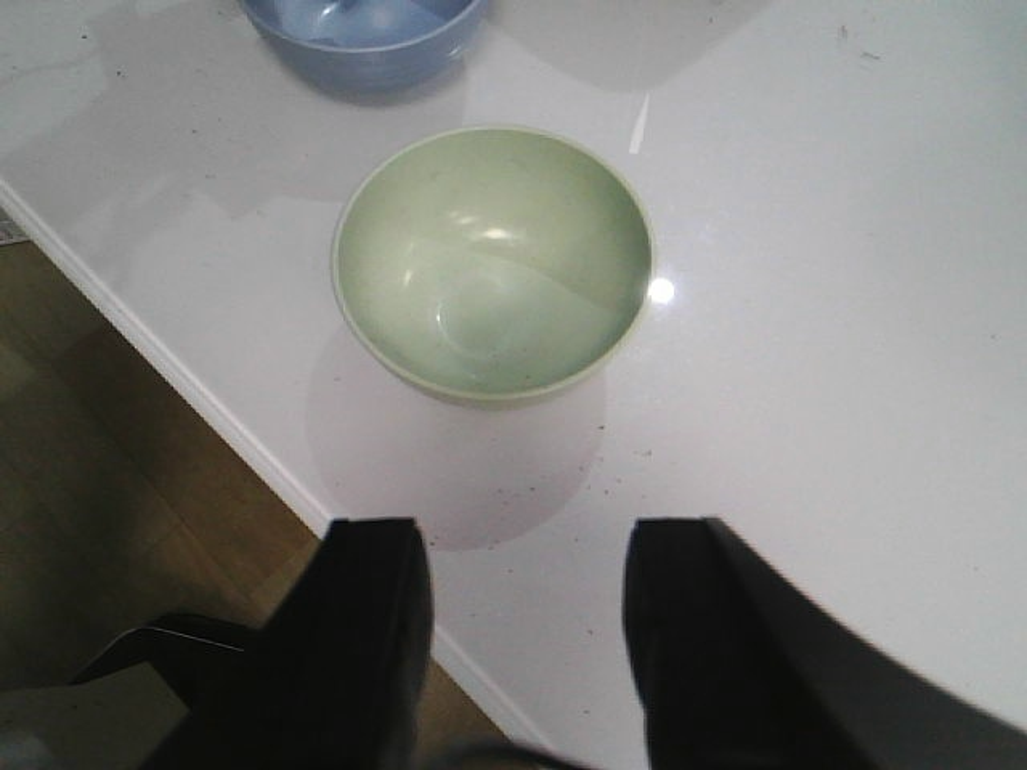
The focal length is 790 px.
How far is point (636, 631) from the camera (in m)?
0.10
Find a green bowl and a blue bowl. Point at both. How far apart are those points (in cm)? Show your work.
Green bowl: pixel (493, 249), depth ~ 37.8 cm
Blue bowl: pixel (408, 55), depth ~ 38.2 cm
Gap in the image plane ~ 10.2 cm
Depth gap = 38.2 - 37.8 = 0.4 cm
Distance = sqrt(gap in the image plane**2 + depth gap**2) = sqrt(10.2**2 + 0.4**2) = 10.2 cm
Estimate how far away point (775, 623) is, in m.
0.08
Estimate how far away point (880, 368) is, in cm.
37.5
